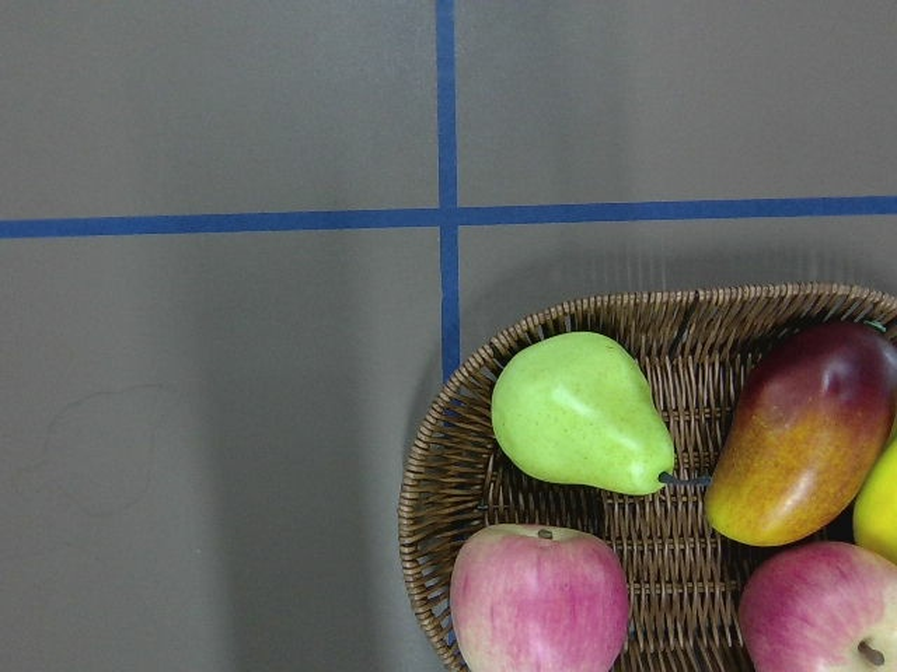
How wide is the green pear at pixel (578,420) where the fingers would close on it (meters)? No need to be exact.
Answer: 0.08 meters
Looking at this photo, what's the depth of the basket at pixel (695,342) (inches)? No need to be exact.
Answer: 13 inches
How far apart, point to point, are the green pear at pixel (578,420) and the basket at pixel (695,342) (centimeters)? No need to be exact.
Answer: 9 centimeters
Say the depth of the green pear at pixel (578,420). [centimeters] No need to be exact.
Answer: 29 centimeters
